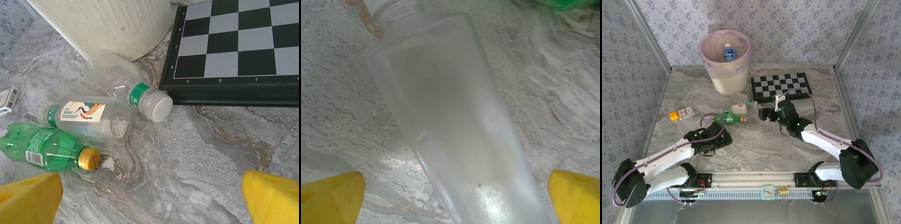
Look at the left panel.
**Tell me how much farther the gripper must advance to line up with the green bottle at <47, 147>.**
Around 0.133 m

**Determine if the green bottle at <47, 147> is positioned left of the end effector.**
Yep

